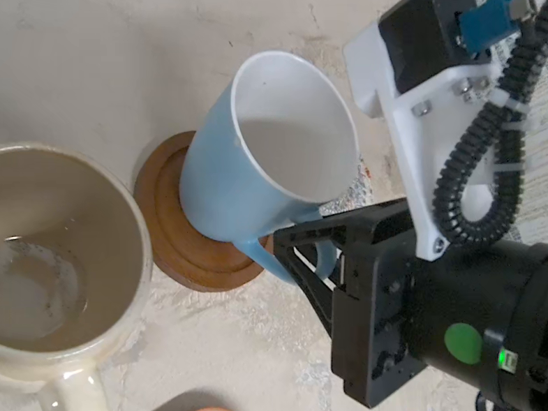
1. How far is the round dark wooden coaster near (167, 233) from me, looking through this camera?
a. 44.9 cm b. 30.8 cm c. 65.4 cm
b
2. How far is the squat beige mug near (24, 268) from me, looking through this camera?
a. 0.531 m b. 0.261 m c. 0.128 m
b
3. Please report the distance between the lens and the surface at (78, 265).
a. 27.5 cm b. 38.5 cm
a
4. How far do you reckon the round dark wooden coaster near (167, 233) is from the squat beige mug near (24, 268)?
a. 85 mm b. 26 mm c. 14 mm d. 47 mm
a
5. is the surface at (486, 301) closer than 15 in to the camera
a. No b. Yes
b
